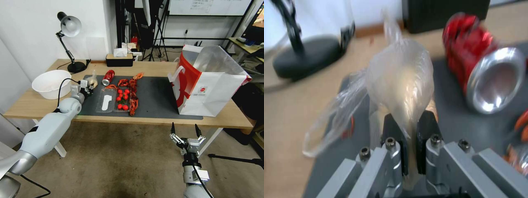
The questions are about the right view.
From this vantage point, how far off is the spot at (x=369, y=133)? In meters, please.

About 0.16 m

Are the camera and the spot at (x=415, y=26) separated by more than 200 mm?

Yes

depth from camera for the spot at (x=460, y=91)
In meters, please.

About 0.18 m

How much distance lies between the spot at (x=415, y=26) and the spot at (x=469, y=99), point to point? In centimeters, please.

About 25 cm

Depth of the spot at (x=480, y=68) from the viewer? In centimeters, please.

About 13 cm

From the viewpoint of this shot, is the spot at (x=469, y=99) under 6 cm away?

No

